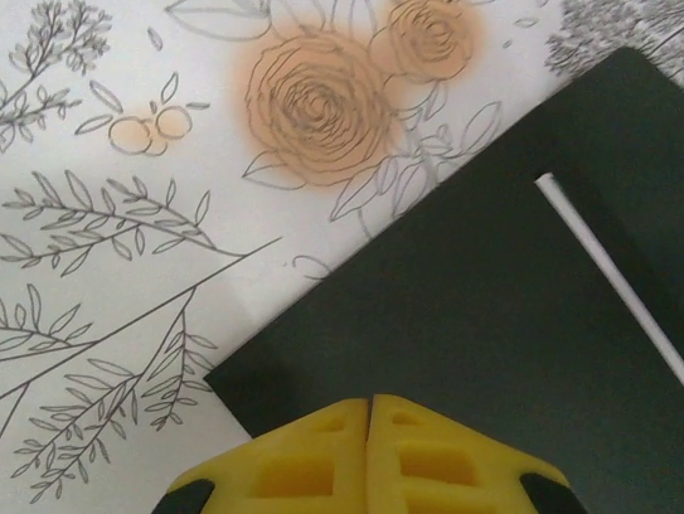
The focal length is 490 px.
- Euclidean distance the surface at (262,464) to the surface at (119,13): 4.4 in
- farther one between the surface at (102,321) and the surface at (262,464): the surface at (102,321)
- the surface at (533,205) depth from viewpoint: 5.6 in
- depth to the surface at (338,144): 5.2 in
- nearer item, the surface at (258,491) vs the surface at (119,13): the surface at (258,491)
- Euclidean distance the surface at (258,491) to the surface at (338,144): 3.5 in
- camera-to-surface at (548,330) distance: 5.5 in
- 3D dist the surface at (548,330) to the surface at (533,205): 1.4 in
